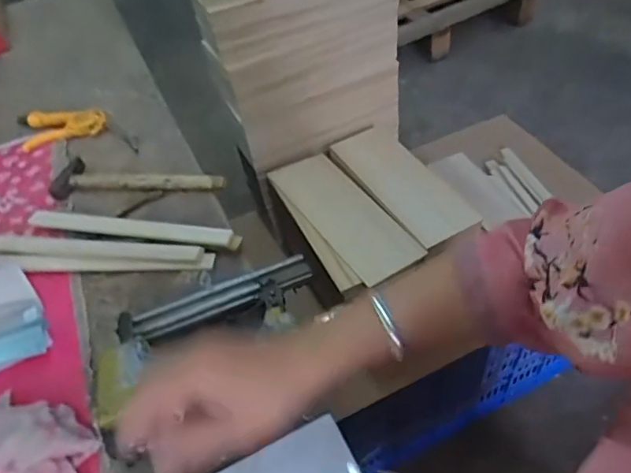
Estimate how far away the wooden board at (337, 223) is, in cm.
74.0
